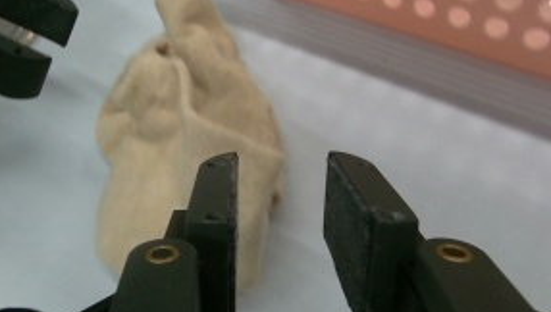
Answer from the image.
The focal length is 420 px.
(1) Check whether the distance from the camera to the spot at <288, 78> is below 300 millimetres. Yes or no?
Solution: Yes
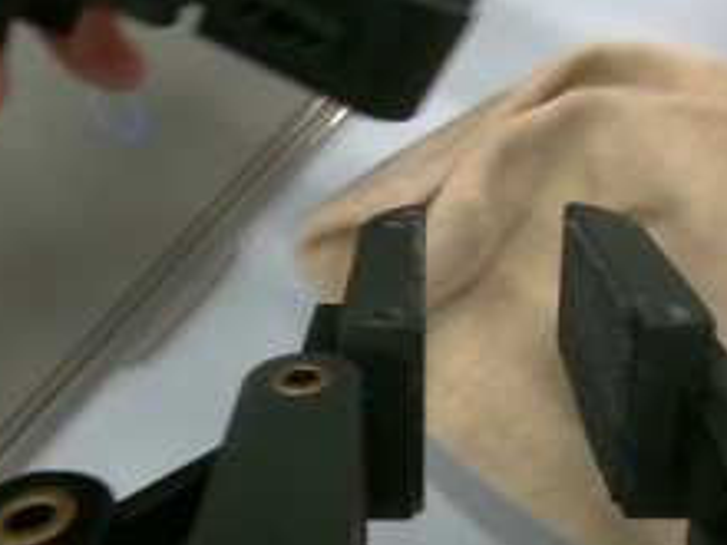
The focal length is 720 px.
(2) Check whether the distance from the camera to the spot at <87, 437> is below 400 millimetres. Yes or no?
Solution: Yes
